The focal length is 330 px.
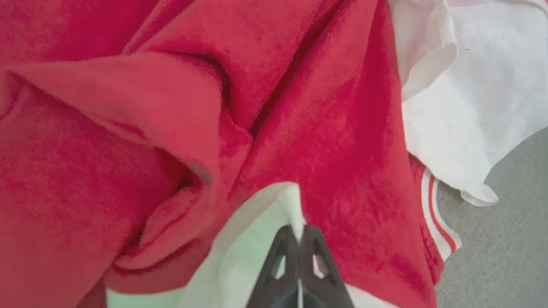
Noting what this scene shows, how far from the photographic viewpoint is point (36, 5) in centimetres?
12.9

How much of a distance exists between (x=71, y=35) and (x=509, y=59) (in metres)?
0.20

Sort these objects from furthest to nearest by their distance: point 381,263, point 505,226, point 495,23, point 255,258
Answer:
point 505,226 > point 495,23 > point 381,263 > point 255,258

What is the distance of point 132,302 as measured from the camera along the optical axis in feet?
0.39

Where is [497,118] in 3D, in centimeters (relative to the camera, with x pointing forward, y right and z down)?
(17.8, 12.6, -2.1)

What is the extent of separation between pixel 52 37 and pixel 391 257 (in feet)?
0.52

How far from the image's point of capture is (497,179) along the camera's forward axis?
0.679 feet

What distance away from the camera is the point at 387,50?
16.0cm

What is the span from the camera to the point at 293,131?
0.15 metres

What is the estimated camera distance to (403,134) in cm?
15.3

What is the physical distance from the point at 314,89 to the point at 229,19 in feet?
0.15

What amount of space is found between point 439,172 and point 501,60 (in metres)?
0.07

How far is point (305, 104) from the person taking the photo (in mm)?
147

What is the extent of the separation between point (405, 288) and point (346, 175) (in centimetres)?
5.6

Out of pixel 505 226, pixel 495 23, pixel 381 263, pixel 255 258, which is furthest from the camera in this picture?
pixel 505 226

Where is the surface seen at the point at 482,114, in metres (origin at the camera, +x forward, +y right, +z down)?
(0.177, 0.117, -0.023)

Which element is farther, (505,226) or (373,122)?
(505,226)

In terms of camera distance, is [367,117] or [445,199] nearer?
[367,117]

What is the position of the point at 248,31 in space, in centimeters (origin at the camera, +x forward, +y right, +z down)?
(12.3, -0.9, -4.4)

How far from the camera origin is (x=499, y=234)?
0.20 metres

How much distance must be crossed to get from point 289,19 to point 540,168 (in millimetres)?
226

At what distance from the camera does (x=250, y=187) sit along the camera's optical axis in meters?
0.14

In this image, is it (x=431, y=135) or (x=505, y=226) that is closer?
(x=431, y=135)
